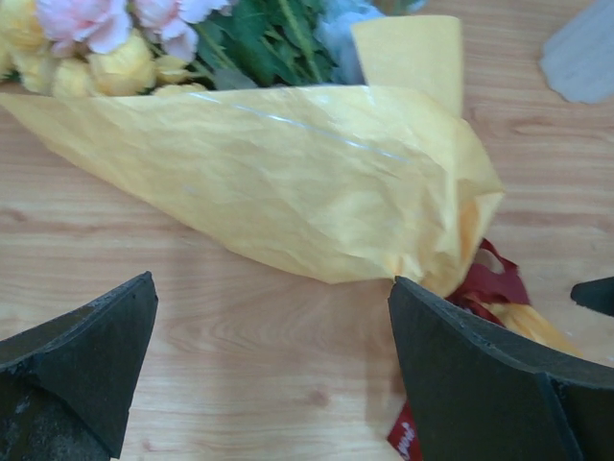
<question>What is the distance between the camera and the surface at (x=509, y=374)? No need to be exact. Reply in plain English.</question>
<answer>It's 0.08m away.</answer>
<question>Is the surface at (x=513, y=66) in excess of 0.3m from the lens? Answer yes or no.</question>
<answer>yes</answer>
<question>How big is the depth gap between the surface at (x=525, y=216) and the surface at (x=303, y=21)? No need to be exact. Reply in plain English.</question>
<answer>Something like 0.10m.</answer>
